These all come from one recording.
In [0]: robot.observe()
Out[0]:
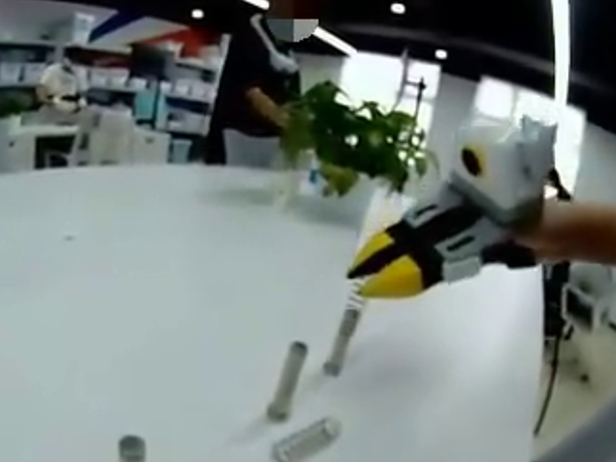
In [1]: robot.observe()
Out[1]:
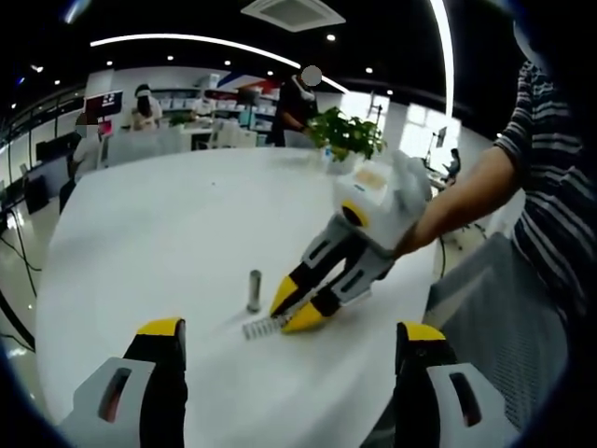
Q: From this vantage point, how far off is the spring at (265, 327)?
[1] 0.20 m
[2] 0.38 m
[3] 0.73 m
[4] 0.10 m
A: 1
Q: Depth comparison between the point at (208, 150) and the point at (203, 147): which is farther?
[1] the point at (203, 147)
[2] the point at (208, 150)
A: 1
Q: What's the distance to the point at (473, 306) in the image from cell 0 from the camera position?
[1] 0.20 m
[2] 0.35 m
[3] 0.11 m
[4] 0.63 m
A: 4
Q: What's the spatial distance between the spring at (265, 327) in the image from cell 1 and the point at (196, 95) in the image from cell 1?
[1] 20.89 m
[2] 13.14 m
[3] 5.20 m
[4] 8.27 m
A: 3
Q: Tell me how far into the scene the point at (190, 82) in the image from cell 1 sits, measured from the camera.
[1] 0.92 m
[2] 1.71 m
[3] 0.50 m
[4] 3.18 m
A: 4
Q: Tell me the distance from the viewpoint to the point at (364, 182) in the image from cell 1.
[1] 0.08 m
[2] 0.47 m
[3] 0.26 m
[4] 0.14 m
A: 4
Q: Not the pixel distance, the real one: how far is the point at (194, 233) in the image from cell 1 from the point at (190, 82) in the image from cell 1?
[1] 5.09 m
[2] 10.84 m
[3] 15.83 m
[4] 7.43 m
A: 1
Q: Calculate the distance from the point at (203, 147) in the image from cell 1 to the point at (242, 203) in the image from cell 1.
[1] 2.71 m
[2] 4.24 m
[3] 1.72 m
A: 1
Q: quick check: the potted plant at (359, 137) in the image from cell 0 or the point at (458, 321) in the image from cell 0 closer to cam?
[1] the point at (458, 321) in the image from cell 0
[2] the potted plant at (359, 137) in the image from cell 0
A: 1
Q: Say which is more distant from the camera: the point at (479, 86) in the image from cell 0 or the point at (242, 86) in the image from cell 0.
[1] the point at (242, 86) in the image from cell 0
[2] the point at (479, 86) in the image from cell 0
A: 2
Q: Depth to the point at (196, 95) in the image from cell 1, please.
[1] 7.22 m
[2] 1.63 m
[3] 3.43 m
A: 3
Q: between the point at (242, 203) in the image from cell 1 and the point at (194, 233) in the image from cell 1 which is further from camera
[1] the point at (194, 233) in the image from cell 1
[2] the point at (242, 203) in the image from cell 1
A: 2
